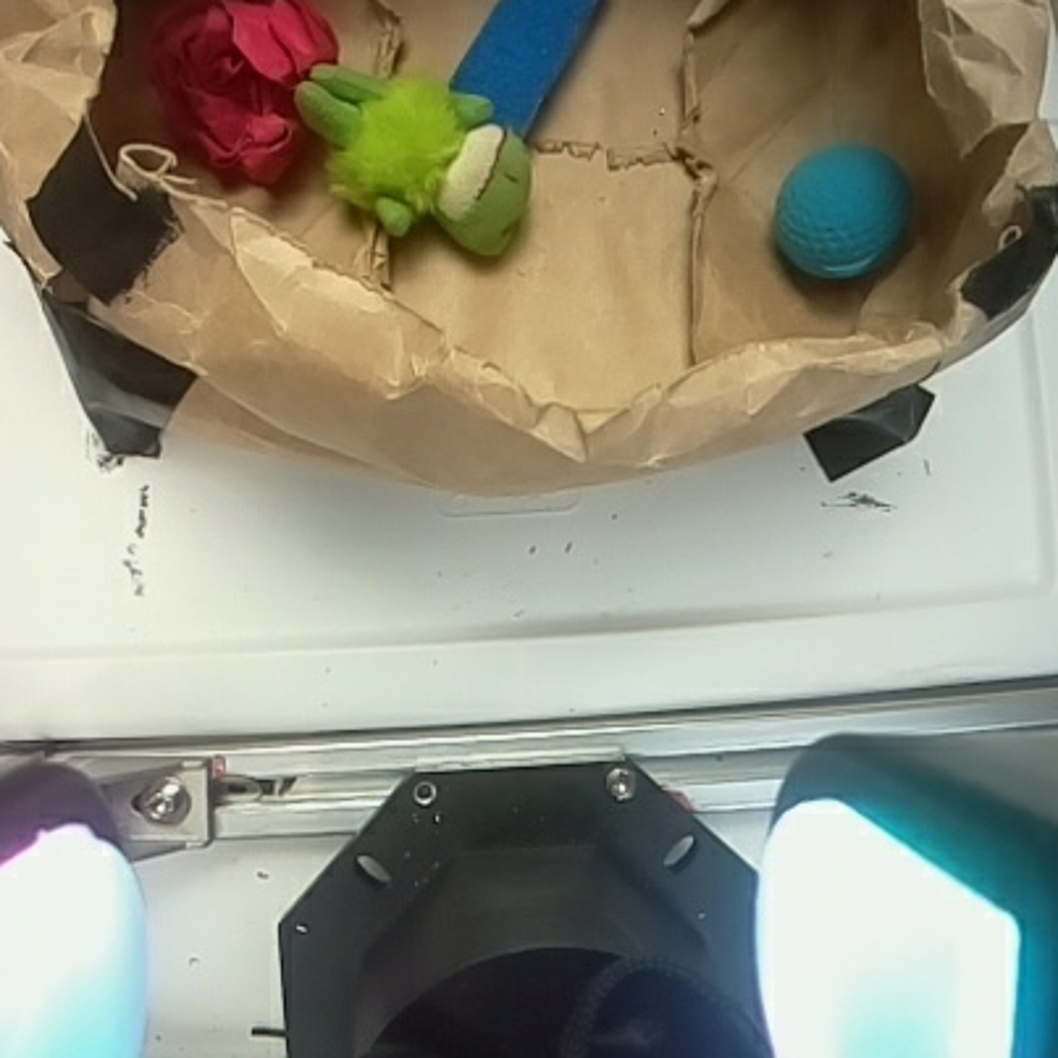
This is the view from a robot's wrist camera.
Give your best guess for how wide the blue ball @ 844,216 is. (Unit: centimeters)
roughly 3.8 cm
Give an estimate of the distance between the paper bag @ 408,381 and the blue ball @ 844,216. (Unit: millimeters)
They're about 170 mm apart.
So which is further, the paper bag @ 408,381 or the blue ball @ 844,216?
The farther one is the blue ball.
